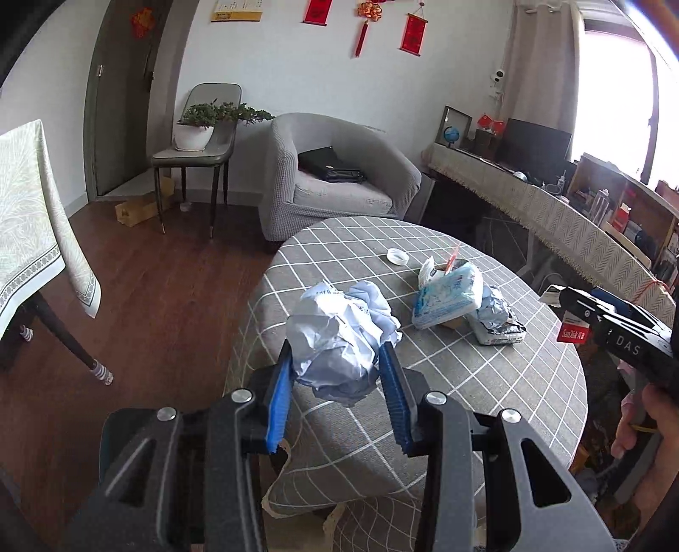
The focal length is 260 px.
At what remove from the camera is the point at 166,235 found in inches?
46.49

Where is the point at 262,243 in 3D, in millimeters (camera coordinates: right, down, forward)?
(-388, -193, 1298)

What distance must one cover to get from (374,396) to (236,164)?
1.668m

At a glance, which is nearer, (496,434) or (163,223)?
(496,434)

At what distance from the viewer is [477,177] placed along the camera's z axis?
116.0 centimetres

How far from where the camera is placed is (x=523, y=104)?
1.136 meters

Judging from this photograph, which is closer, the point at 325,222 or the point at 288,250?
the point at 288,250

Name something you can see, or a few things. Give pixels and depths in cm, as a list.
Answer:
- paper wad (339, 335): 9.7 cm

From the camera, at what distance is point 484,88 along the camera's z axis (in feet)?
4.230

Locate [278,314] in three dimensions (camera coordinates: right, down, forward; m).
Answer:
(-0.053, 0.030, 0.229)

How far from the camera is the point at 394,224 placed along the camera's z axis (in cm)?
47.8

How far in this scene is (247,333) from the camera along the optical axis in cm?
24.4

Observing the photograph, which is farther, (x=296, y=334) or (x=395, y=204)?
(x=395, y=204)

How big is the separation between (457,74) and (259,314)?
1.999 m

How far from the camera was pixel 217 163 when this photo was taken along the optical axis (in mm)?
1057

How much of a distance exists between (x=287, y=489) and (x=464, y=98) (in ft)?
6.968

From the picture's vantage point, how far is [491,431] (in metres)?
0.062

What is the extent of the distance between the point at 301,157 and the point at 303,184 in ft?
1.209
